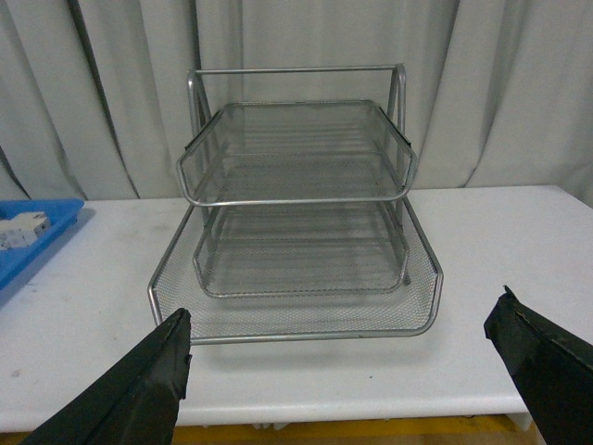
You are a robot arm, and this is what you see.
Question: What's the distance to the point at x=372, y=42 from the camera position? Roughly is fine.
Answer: Depth: 60cm.

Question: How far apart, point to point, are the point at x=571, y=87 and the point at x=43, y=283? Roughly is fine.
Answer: About 90cm apart.

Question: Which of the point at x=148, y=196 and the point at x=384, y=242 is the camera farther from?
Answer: I think the point at x=148, y=196.

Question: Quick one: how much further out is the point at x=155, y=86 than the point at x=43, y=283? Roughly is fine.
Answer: Looks like 10cm.

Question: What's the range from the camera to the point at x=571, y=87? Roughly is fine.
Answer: 62cm, roughly.

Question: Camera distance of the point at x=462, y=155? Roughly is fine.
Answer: Maybe 70cm.

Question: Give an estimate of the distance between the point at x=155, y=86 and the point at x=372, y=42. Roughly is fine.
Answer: 37cm

